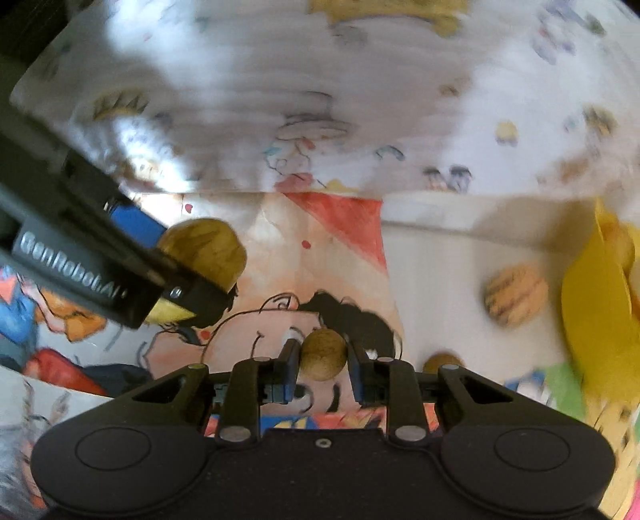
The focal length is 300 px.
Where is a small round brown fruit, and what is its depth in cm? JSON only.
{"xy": [323, 353], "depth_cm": 12.9}
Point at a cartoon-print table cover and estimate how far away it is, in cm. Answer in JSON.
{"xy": [339, 96], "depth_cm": 11.6}
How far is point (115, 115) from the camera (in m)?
0.10
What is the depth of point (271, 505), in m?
0.04
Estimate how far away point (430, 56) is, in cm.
9.8
